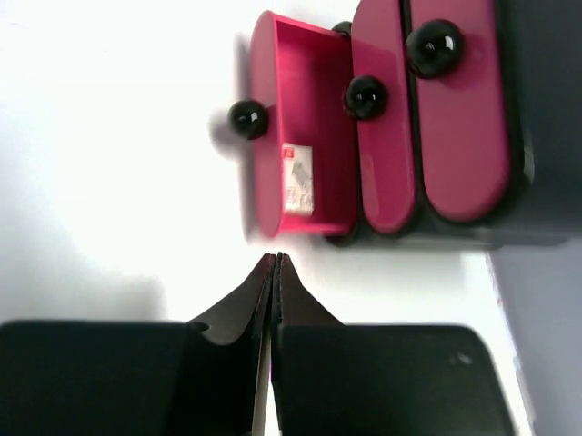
> Pixel (238,32) is how far from the camera (inches)? A rough figure will do. Leave out the unit.
12
> Tell me if pixel (406,99) is farther away than pixel (190,22). Answer yes or no.
No.
> How far is pixel (116,138) from me, looking through this camera (inches)? A rough figure will do. Leave out the unit.
10
> Say the depth of pixel (93,190). Give it in inches. A rough figure will do. Leave out the unit.
10
> Quick one: depth of pixel (357,269) (inches)? A rough figure will do. Leave out the unit.
13
> Please report the distance between the lens and pixel (185,90). Give it in inches. A rough figure will do. Leave out the unit.
11
